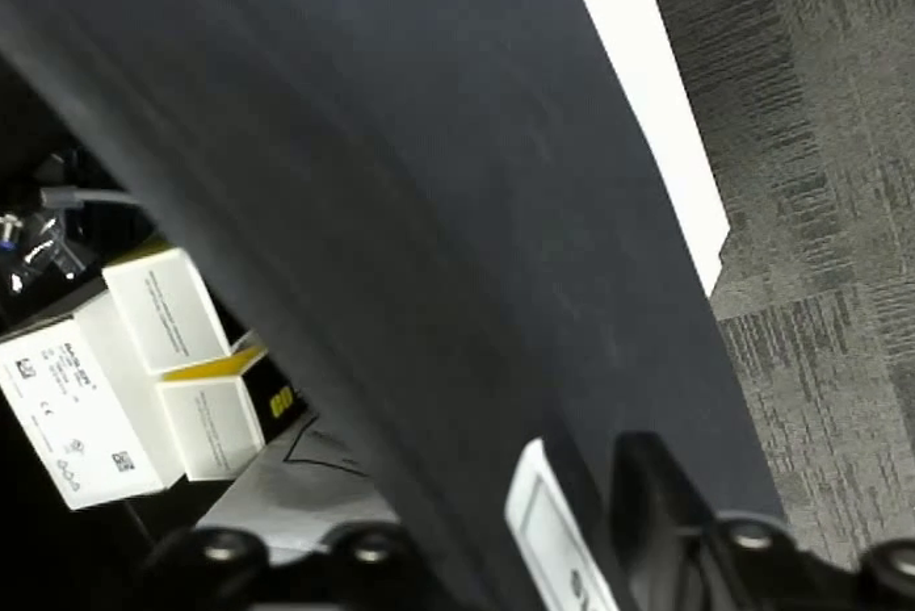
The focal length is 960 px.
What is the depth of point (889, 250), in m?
1.253
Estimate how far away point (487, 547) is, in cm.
13.6
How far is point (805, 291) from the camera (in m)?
1.321
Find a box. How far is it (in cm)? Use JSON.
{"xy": [184, 330], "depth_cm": 38.8}
